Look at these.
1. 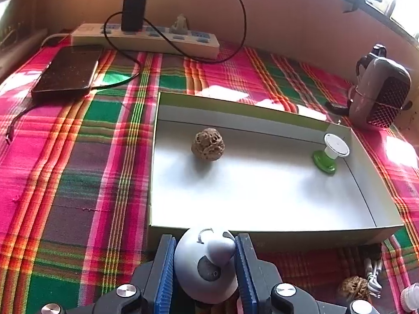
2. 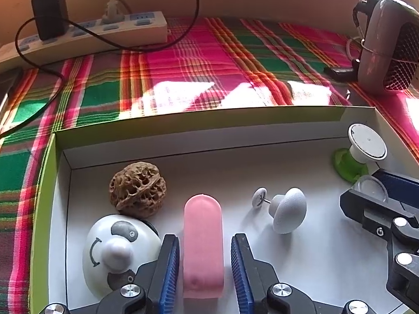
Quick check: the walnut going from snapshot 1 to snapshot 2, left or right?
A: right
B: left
B
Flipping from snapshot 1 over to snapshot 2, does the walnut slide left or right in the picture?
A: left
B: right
A
